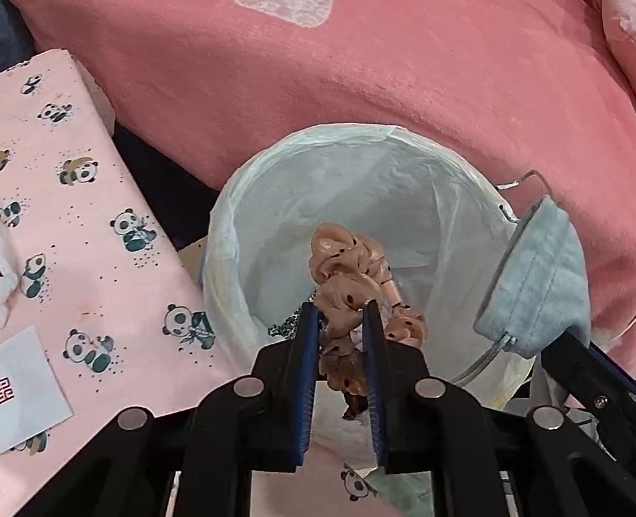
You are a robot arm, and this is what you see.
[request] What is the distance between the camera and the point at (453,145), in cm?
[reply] 31.3 cm
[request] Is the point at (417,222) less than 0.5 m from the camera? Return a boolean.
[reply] true
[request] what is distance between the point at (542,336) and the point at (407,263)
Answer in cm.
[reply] 28.9 cm
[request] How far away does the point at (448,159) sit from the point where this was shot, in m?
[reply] 0.303 m
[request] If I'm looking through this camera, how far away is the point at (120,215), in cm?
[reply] 24.6 cm
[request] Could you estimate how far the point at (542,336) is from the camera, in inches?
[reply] 5.0 in
